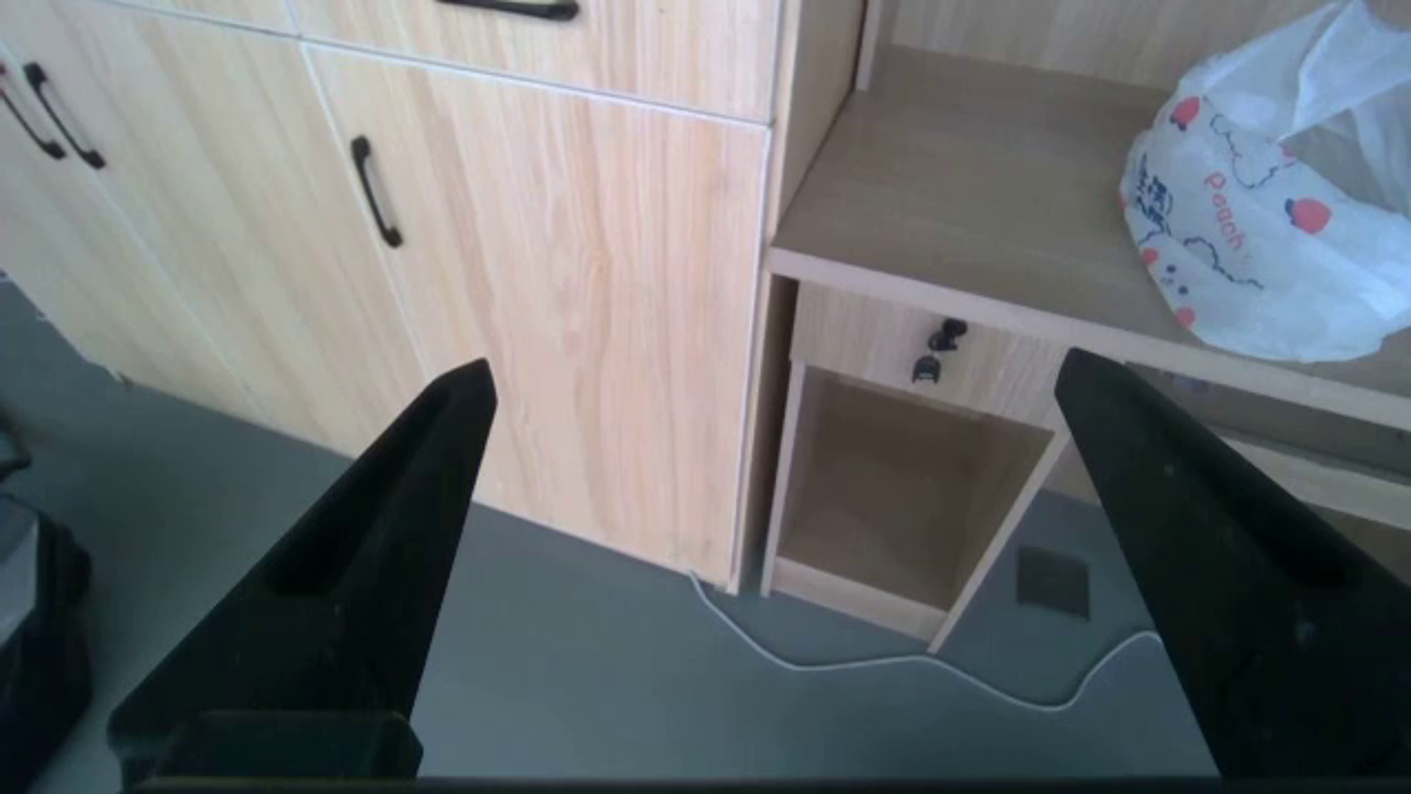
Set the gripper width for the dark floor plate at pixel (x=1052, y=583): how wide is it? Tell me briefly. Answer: Around 0.107 m, I'd say.
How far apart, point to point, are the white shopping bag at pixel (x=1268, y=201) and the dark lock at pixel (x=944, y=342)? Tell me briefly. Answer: Around 0.241 m.
